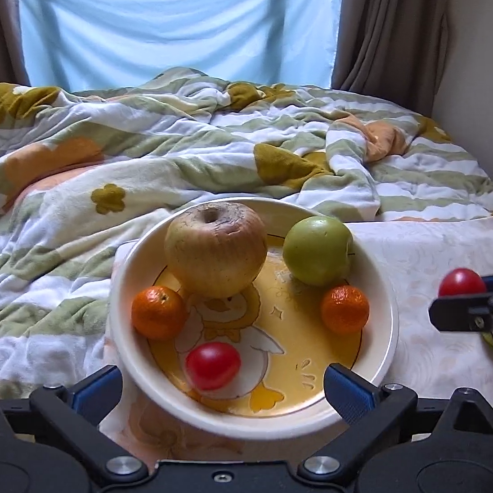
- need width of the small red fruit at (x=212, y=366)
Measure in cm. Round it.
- 4 centimeters
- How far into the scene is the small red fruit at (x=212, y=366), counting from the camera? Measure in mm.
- 193 millimeters
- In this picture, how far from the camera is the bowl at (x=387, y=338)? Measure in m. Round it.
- 0.20 meters
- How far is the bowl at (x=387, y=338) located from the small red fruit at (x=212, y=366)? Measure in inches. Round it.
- 4 inches
